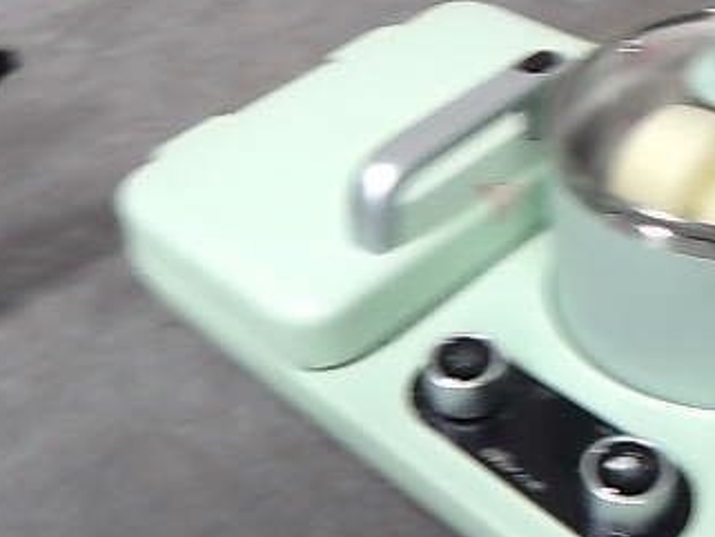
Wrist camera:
the spot at pixel x=328, y=297 distance from viewpoint: 43.3 cm
depth to the buns at pixel x=711, y=170: 40.4 cm
additional distance the spot at pixel x=96, y=181 beyond the spot at pixel x=18, y=415: 15.4 cm
the spot at pixel x=157, y=38 or the spot at pixel x=493, y=535 farther away: the spot at pixel x=157, y=38
the spot at pixel x=473, y=397 depth estimate: 39.9 cm
depth of the spot at pixel x=165, y=12: 85.0 cm
line length the spot at pixel x=18, y=415 to the buns at pixel x=711, y=170: 35.7 cm
